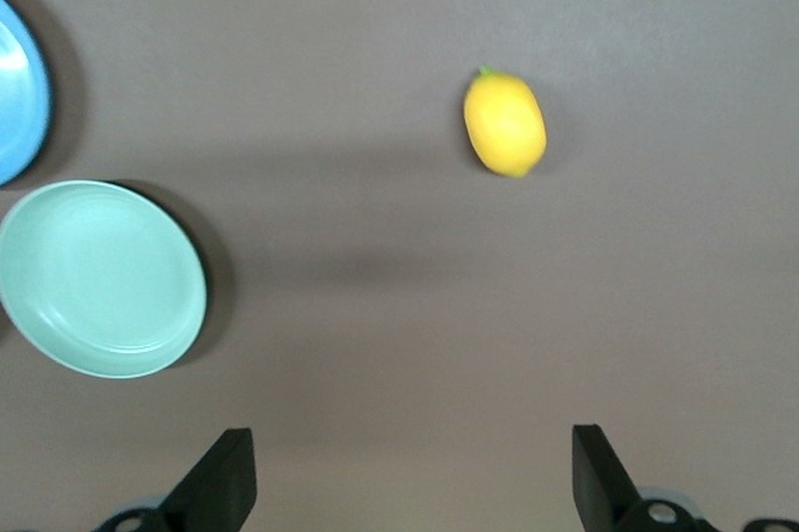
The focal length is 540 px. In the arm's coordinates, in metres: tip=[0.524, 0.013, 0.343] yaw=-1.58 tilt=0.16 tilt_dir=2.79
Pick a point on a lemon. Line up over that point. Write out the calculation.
Lemon: pixel (504, 119)
Spot straight below the gripper: (454, 205)
Offset right in the picture ≈ 0.040 m
Offset up in the picture ≈ 0.078 m
Picture right, in the arm's axes = (cos(yaw), sin(yaw)) = (cos(-1.58), sin(-1.58)) = (-0.009, -1.000)
Picture up, in the arm's axes = (-sin(yaw), cos(yaw)) = (1.000, -0.009)
Move = offset right · picture right + offset up · picture up = 0.040 · (-0.009, -1.000) + 0.078 · (1.000, -0.009) = (0.078, -0.041) m
Target = tip + move = (0.524, 0.013) + (0.078, -0.041) = (0.602, -0.028) m
Length of the move = √(0.078² + (-0.041)²) = 0.088 m
Lined up before the move (within 0.02 m)? 0.088 ≥ 0.02, so no
